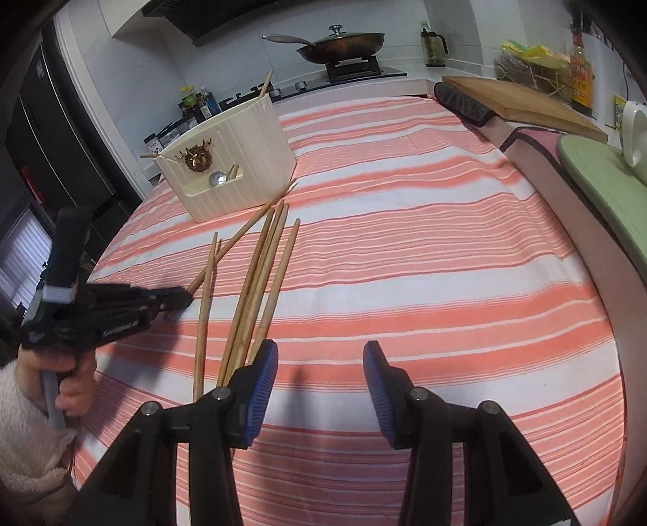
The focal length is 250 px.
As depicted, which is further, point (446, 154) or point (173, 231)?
point (173, 231)

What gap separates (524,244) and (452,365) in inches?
4.75

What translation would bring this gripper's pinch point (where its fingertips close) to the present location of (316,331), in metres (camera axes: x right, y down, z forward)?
(-0.003, 0.000, 0.042)

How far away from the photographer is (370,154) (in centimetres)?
30.9

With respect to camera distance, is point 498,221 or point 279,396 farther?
point 498,221

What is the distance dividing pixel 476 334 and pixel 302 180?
276 millimetres

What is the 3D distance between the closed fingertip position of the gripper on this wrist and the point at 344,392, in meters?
0.036

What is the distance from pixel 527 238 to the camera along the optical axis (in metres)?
0.150

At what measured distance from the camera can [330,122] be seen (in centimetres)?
46.1

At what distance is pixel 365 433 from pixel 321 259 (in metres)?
0.143

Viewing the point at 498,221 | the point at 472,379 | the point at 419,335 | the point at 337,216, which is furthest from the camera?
the point at 337,216

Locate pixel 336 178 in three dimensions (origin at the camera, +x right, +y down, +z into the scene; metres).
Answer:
(0.021, -0.126, 0.290)

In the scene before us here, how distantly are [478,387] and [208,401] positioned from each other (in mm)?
139

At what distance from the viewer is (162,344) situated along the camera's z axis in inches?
8.08

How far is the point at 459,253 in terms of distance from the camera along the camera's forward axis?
0.172m

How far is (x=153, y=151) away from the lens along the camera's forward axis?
0.723 m

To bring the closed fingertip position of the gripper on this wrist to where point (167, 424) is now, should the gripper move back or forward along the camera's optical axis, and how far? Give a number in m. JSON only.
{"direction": "back", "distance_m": 0.065}

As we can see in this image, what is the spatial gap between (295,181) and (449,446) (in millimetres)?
328

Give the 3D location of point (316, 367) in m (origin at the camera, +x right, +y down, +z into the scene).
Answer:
(-0.002, 0.057, 0.155)

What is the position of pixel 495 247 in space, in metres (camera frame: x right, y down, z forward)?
(0.141, -0.026, 0.163)

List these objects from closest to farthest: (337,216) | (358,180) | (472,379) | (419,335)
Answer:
(472,379)
(419,335)
(337,216)
(358,180)

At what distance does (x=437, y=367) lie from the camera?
0.130 m

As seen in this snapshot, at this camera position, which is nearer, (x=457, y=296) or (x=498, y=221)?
(x=457, y=296)

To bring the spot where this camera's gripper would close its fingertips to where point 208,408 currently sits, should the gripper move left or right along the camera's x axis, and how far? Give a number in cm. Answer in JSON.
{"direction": "left", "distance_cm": 3.8}

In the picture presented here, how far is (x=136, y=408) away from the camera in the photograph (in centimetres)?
16.5

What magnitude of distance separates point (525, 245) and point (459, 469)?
0.560ft

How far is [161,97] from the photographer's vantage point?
0.746 metres
